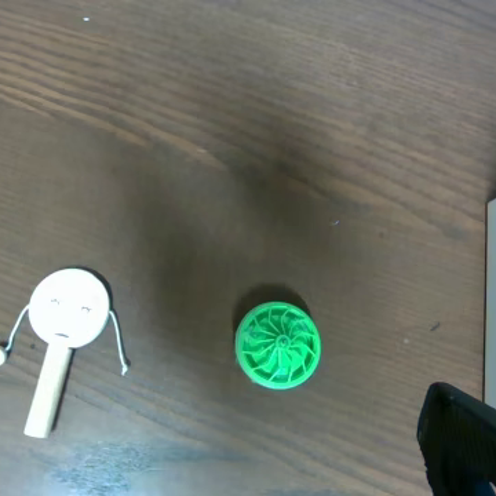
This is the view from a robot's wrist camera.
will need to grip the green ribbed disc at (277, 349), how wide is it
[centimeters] 5.0 centimetres
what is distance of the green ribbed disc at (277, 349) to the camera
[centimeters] 26.5 centimetres
